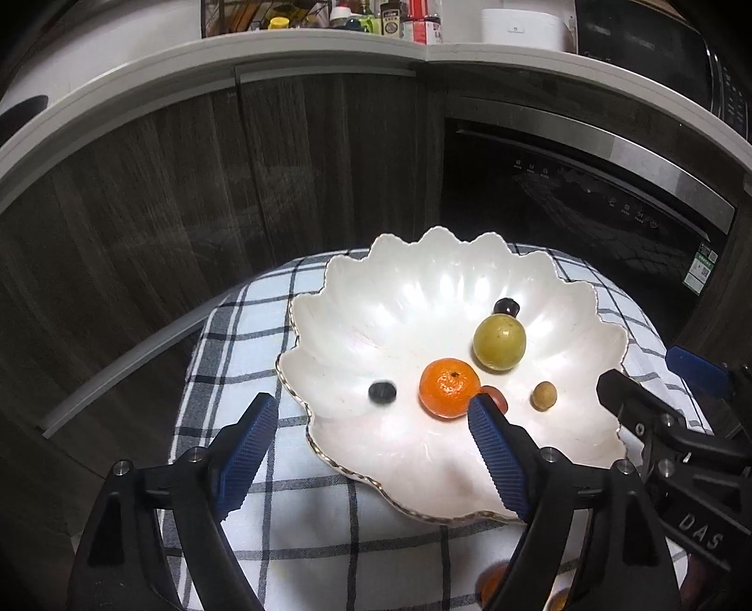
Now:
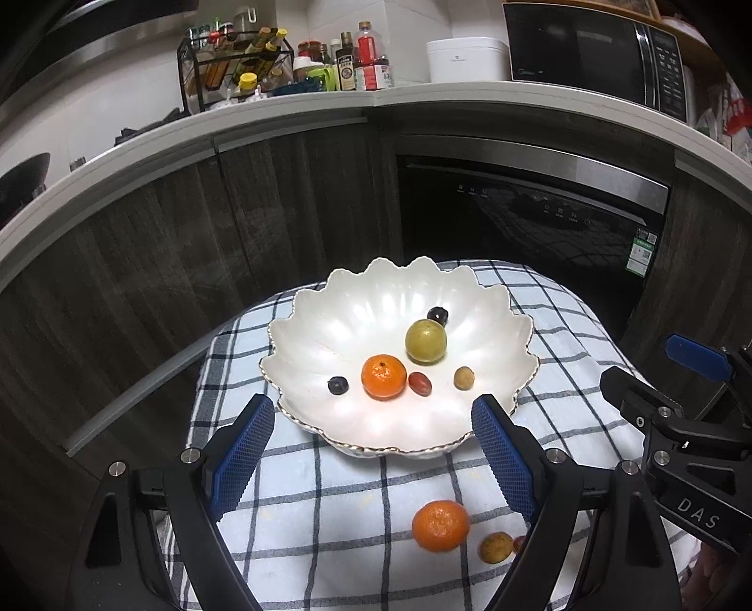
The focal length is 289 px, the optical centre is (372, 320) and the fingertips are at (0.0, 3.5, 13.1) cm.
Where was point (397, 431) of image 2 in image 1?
[463, 467]
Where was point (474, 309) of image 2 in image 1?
[550, 306]
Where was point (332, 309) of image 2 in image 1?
[376, 286]
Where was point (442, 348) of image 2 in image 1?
[520, 355]
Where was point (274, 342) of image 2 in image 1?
[295, 325]
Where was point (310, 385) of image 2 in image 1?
[344, 392]
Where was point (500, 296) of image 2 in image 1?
[586, 296]
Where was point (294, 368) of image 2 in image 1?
[323, 366]
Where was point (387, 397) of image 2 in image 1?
[452, 417]
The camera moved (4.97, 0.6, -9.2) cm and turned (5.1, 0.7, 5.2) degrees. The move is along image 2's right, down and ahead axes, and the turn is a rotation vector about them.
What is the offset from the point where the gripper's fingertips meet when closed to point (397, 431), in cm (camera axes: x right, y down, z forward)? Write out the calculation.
In image 1: (463, 467)
Lens distortion: too large to triangulate
Estimated depth ~ 26.2 cm
Right of the camera ~ 2.4 cm
Down from the camera ~ 10.7 cm
From the fingertips = (right, down, depth) - fingertips = (2.4, 10.7, 26.2) - (0.0, 3.5, 13.1) = (2.4, 7.2, 13.1) cm
Would closing now pinch that exact spot? no
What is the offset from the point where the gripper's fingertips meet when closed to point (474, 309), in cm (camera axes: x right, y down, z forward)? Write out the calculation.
In image 1: (550, 306)
Lens distortion: too large to triangulate
Estimated depth ~ 35.4 cm
Right of the camera ~ 13.1 cm
Down from the camera ~ -1.3 cm
From the fingertips = (right, down, depth) - fingertips = (13.1, -1.3, 35.4) - (0.0, 3.5, 13.1) = (13.1, -4.8, 22.3) cm
Would closing now pinch that exact spot? no
